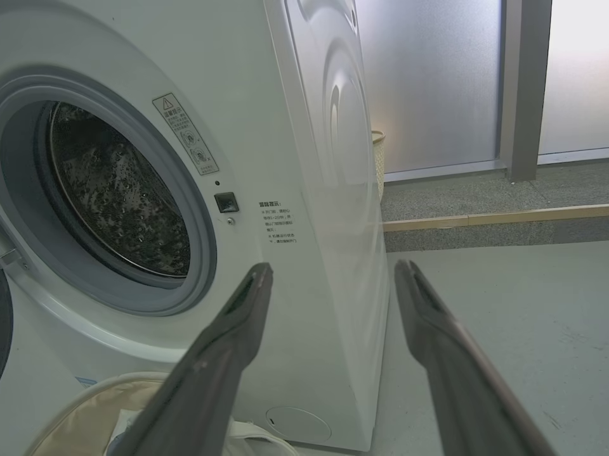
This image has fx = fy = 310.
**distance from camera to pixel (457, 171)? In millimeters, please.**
In this image, the depth of pixel (457, 171) is roughly 1153 mm.

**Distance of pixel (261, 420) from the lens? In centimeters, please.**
The estimated depth of pixel (261, 420) from the camera is 52.8 cm.

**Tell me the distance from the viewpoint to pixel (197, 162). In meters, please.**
Pixel (197, 162) sits 0.335 m from the camera.

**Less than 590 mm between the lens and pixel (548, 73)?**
No

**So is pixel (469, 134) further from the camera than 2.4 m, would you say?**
No

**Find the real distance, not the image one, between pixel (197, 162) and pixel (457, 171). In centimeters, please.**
Measured point to point, pixel (197, 162) and pixel (457, 171) are 108.7 cm apart.

